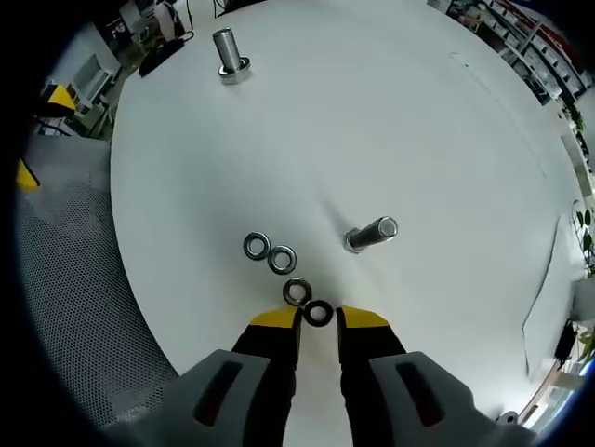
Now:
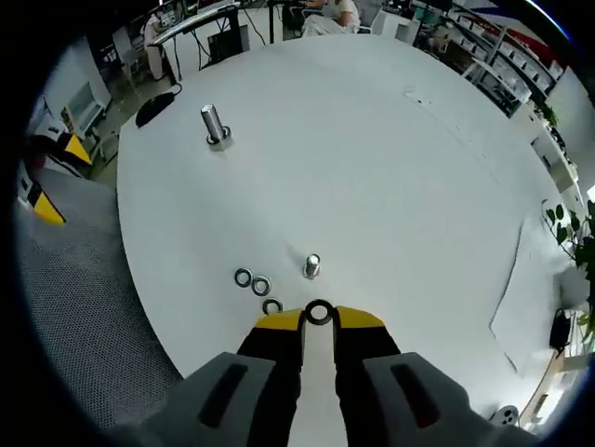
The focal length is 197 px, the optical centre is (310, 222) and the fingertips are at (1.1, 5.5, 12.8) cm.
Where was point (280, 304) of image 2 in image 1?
[308, 286]
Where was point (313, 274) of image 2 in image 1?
[358, 247]
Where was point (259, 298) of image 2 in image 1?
[279, 277]
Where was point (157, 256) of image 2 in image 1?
[147, 217]
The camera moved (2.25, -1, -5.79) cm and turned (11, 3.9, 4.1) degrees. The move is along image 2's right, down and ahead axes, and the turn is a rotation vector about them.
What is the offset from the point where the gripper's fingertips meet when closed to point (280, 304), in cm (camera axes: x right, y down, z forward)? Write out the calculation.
In image 1: (308, 286)
Lens distortion: too large to triangulate
Estimated depth ≈ 17.7 cm
Right of the camera ≈ -2.9 cm
Down from the camera ≈ 7.9 cm
Offset = (right, down, depth) - fingertips = (-2.9, 7.9, 17.7) - (1.1, 5.5, 12.8) = (-4.0, 2.4, 4.9) cm
Between the fingers? no
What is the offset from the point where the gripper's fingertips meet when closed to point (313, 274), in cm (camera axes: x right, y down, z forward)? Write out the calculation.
In image 1: (358, 247)
Lens distortion: small
With the camera's turn undone = (358, 247) rotated by (-11, -3.9, -4.1) degrees = (349, 283)
Parallax in x = 349 - 313 = 36 px
Pixels from centre = 349 - 310 = 39 px
Depth = (focal length × move right - pixels from centre × move ahead) / parallax = (197 × 2.25 - 39 × (-5.79)) / 36 = (443.25 - (-225.81)) / 36 = 669.06 / 36 = 18.6 cm
Right of the camera = (x - centre x) × depth / focal length = (313 - 310) × 18.6 / 197 = 0.3 cm
Down from the camera = (y - centre y) × depth / focal length = (274 - 222) × 18.6 / 197 = 4.9 cm
Offset = (right, down, depth) - fingertips = (0.3, 4.9, 18.6) - (1.1, 5.5, 12.8) = (-0.8, -0.6, 5.8) cm
Between the fingers? no
